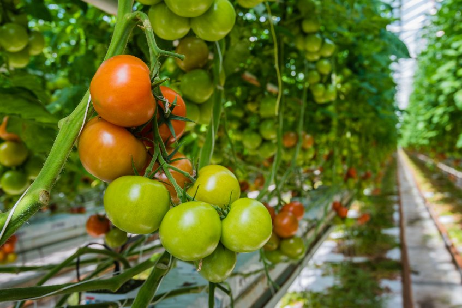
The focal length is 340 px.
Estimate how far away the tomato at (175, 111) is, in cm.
36.9
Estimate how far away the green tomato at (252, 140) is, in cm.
114.3
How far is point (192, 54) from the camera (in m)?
0.612
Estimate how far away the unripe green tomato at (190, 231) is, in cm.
29.3
